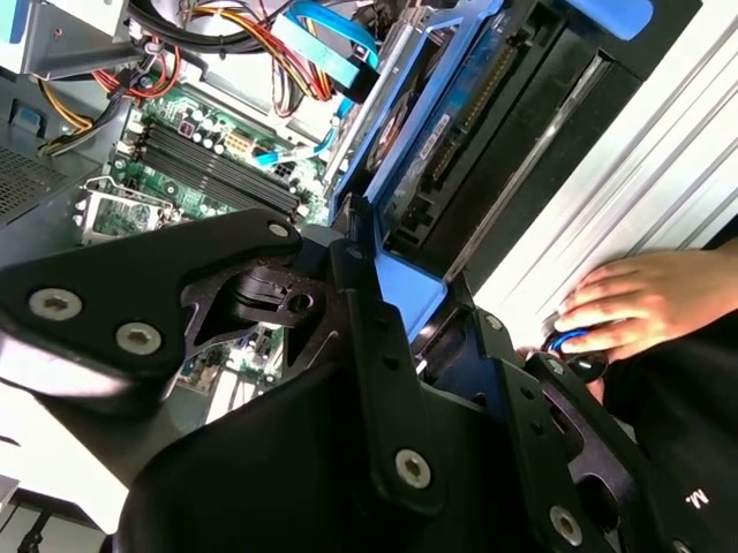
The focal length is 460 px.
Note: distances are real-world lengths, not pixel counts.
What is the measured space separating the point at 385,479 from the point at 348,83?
147mm

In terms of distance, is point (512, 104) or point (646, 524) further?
point (512, 104)

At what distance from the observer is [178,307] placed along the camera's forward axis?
0.244 feet

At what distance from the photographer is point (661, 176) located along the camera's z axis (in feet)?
1.365

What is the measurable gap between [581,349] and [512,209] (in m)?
0.275

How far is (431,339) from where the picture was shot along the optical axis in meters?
0.135

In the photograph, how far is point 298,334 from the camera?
11.2 cm

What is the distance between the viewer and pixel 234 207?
395 millimetres

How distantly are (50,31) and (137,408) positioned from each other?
240 mm

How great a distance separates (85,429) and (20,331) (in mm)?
16

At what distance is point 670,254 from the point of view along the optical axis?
44.7cm

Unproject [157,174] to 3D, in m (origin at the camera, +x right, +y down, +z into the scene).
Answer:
(-0.178, -0.085, 0.385)

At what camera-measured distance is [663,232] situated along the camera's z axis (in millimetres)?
443

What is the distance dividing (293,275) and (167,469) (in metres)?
0.054

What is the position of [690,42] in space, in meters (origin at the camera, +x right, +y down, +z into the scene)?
(0.260, -0.187, 0.363)

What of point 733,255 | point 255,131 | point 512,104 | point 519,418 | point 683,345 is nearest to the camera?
point 519,418

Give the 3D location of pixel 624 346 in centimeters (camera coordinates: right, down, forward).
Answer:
(25.5, 7.2, 45.0)

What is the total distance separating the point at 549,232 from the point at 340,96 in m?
0.236

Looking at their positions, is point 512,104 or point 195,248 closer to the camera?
point 195,248

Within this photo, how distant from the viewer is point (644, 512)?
3.31 inches

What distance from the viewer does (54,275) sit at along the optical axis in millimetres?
68

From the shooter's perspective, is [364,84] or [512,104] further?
[364,84]

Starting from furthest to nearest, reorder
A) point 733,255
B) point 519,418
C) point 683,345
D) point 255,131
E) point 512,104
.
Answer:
point 683,345 > point 733,255 > point 255,131 > point 512,104 > point 519,418
